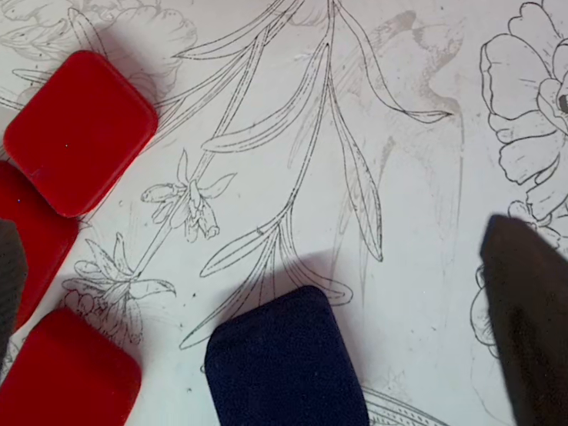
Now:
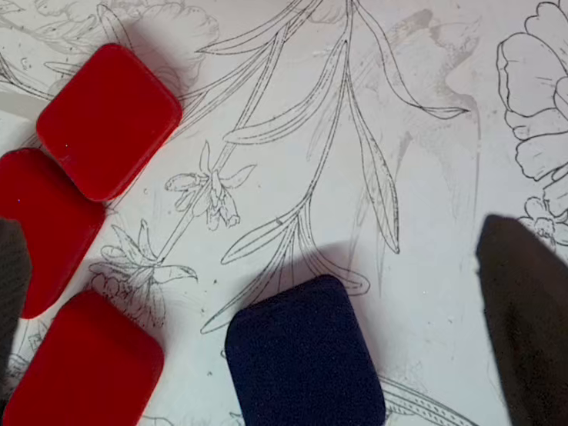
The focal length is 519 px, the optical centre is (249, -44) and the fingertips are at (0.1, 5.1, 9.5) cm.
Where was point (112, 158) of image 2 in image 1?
[85, 169]
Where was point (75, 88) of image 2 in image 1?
[45, 97]
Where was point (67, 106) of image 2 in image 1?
[37, 116]
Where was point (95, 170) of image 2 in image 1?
[67, 183]
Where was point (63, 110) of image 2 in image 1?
[33, 120]
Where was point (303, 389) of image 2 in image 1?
[285, 405]
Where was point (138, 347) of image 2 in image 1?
[114, 365]
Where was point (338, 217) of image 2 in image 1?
[320, 226]
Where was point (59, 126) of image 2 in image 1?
[29, 137]
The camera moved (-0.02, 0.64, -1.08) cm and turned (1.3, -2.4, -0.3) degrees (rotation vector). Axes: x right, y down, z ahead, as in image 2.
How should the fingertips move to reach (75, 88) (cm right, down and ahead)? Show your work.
In image 1: (45, 97)
Lens distortion: small
Without the rotation = (45, 97) rotated by (-1.3, 2.4, 0.3) degrees = (68, 106)
Parallax in y = 106 − 88 = 18 px
Pixels from centre = 106 − (-44) = 150 px
Depth = (focal length × move down − pixels from centre × move ahead) ÷ parallax = (519 × 0.64 − 150 × (-1.08)) ÷ 18 = (332.16 − (-162)) ÷ 18 = 494.16 ÷ 18 = 27.5 cm
Right of the camera ≈ -9.2 cm
Down from the camera ≈ 6.5 cm
From the fingertips = (right, down, depth) − fingertips = (-9.2, 6.5, 27.5) − (0.1, 5.1, 9.5) = (-9.3, 1.4, 18.0) cm
Between the fingers? no
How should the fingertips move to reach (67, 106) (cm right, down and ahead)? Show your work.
In image 1: (37, 116)
Lens distortion: small
Without the rotation = (37, 116) rotated by (-1.3, 2.4, 0.3) degrees = (60, 125)
Parallax in y = 125 − 106 = 19 px
Pixels from centre = 125 − (-44) = 169 px
Depth = (focal length × move down − pixels from centre × move ahead) ÷ parallax = (519 × 0.64 − 169 × (-1.08)) ÷ 19 = (332.16 − (-182.52)) ÷ 19 = 514.68 ÷ 19 = 27.1 cm
Right of the camera ≈ -9.5 cm
Down from the camera ≈ 7.3 cm
From the fingertips = (right, down, depth) − fingertips = (-9.5, 7.3, 27.1) − (0.1, 5.1, 9.5) = (-9.6, 2.2, 17.6) cm
Between the fingers? no
